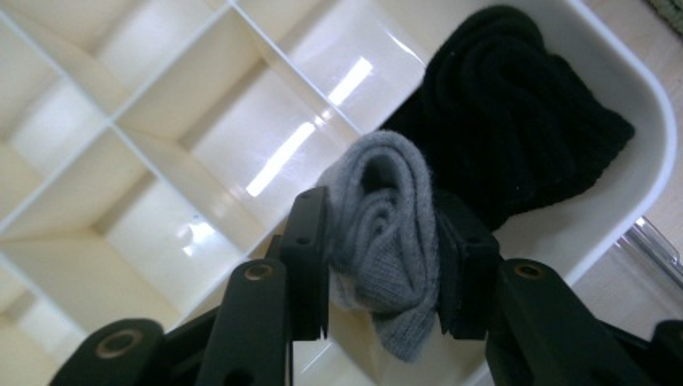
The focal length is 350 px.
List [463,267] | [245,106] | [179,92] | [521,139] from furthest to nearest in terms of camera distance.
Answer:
[245,106], [179,92], [521,139], [463,267]

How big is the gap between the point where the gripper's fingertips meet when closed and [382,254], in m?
0.030

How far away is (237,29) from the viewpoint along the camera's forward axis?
0.128 metres

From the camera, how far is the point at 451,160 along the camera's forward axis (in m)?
0.112

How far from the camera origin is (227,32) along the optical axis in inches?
4.94

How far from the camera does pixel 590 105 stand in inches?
3.71

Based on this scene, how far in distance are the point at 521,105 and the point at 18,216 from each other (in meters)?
0.161

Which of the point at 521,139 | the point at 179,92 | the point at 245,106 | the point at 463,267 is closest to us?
the point at 463,267

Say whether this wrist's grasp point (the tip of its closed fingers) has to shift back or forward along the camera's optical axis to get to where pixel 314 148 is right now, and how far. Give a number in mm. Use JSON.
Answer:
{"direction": "forward", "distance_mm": 50}

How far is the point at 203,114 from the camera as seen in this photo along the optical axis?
0.528 feet

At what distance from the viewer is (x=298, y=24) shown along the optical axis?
16.1cm

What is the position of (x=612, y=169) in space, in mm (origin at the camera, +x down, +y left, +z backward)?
(-7, -80, -102)

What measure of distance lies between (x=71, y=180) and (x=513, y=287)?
5.59 inches

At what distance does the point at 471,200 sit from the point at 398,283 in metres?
0.041

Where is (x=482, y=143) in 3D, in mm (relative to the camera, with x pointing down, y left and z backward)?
(-14, -41, -102)

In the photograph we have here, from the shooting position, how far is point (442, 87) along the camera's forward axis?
106mm

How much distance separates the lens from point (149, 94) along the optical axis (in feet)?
0.389

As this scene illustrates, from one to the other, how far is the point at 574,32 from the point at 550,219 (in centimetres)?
5.7

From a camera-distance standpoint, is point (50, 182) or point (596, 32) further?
point (50, 182)

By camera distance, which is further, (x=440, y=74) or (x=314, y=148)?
(x=314, y=148)

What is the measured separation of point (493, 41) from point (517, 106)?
0.020 m

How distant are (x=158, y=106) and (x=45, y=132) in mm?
76

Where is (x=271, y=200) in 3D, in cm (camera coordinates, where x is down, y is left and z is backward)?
(0.3, 3.3, -16.4)

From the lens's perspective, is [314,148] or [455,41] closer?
[455,41]

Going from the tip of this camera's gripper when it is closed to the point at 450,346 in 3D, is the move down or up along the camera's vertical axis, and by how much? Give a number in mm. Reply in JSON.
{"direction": "down", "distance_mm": 30}

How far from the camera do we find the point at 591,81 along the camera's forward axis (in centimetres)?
10.0

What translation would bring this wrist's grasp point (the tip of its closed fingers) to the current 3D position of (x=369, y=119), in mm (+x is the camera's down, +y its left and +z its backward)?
(-42, -3, -50)
